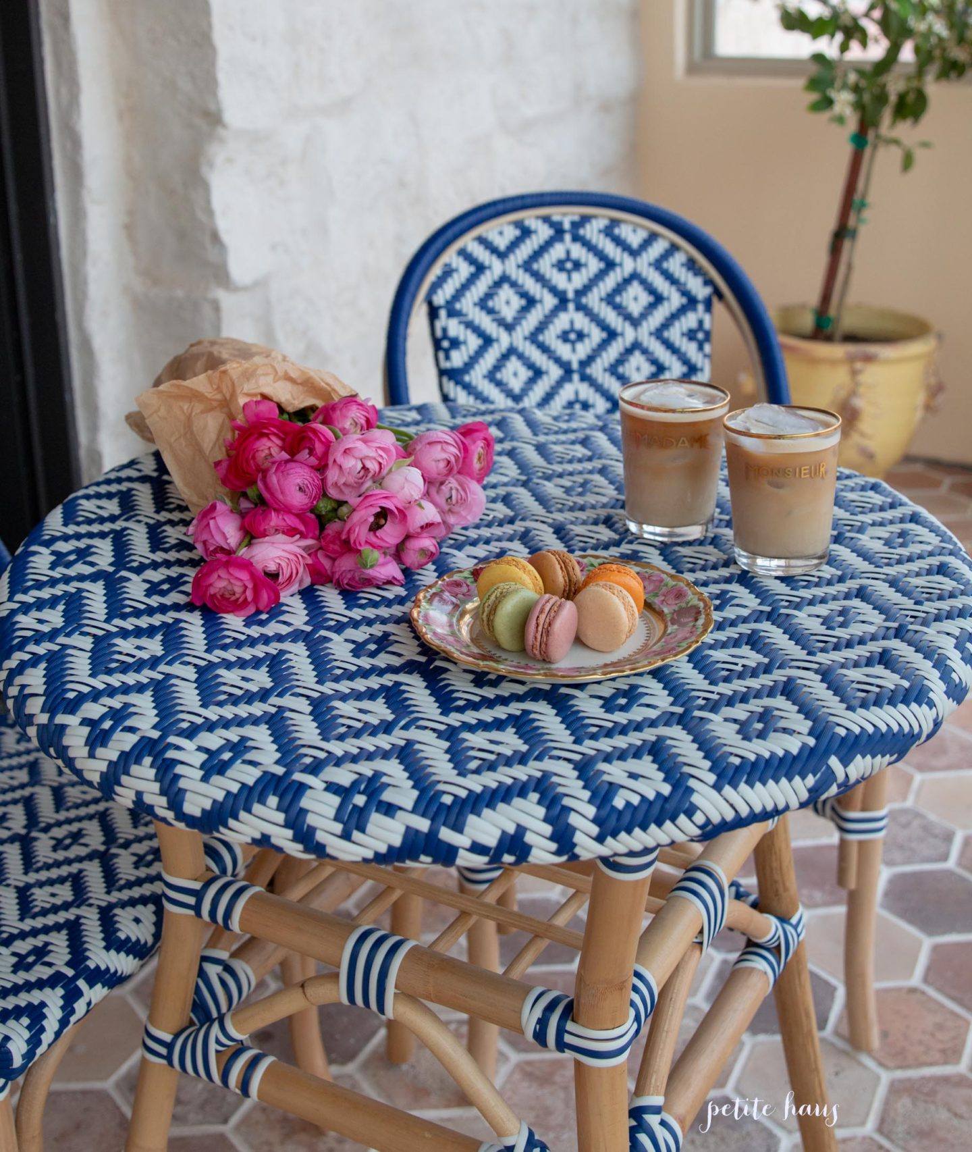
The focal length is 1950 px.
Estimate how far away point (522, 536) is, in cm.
151.6
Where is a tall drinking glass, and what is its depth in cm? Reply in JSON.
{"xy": [782, 486], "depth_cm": 138.4}
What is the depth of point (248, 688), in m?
1.28
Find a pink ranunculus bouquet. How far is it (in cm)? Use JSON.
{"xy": [331, 502], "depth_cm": 141.3}
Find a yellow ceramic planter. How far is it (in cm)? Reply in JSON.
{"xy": [864, 379], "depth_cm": 313.2}
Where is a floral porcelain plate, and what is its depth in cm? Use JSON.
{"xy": [582, 662], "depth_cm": 129.2}
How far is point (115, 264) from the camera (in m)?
2.28
